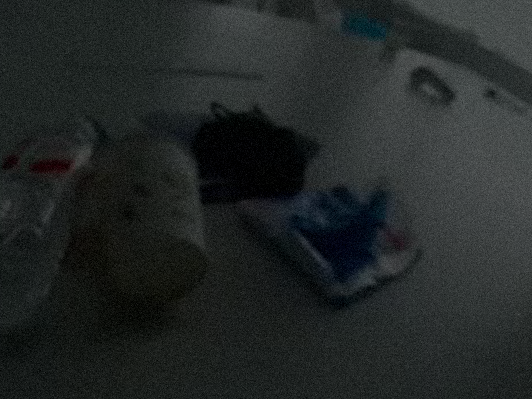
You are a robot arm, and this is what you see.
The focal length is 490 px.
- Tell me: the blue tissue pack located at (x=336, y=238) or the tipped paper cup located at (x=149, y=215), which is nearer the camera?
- the tipped paper cup
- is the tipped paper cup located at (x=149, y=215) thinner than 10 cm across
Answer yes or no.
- yes
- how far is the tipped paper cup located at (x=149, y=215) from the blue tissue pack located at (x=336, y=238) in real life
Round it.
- 15 cm
